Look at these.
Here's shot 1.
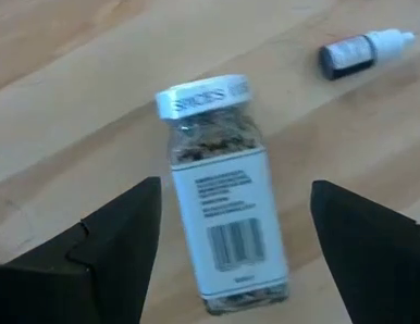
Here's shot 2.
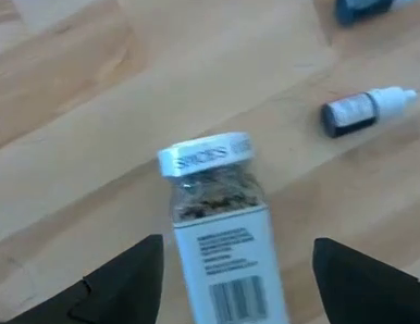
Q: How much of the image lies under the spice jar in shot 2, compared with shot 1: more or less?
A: less
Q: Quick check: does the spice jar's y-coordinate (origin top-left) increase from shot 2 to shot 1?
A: no
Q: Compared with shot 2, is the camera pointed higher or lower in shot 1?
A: lower
